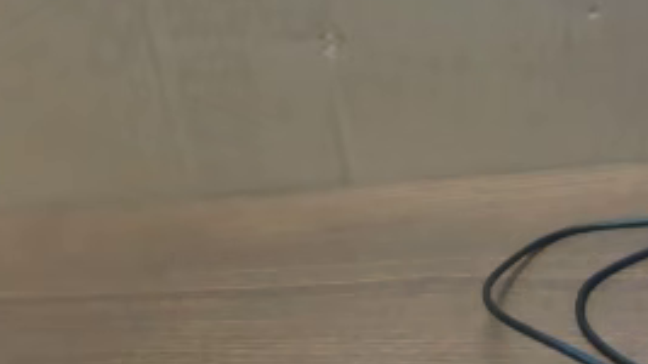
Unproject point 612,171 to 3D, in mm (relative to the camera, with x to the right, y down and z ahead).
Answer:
(209, -7, 588)

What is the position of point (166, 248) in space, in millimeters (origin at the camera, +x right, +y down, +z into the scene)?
(-123, 52, 604)

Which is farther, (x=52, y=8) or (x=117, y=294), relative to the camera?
(x=52, y=8)

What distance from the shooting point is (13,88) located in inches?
27.51

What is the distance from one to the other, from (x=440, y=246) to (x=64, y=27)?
370 mm

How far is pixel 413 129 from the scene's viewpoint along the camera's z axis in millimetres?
629

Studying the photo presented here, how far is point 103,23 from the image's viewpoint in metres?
0.65

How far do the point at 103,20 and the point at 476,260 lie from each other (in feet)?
1.21

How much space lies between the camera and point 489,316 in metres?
0.45

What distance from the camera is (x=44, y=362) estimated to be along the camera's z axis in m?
0.48

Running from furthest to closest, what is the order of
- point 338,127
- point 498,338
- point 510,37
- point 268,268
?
point 338,127
point 510,37
point 268,268
point 498,338

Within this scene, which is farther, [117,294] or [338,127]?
[338,127]

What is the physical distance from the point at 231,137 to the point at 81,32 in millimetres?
155

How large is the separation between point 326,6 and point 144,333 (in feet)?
0.92

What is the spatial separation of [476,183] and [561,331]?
20.7 centimetres

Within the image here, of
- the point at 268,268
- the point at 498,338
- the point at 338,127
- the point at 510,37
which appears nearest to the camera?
the point at 498,338

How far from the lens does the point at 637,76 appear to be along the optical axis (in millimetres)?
575

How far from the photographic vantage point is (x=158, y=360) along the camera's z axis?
1.521 ft

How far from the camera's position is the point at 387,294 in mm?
486

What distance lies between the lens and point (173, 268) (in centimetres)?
57.1

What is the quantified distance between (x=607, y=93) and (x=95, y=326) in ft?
1.30

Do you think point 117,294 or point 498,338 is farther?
point 117,294

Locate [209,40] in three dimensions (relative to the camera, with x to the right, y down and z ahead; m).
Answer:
(-0.093, -0.114, 0.639)
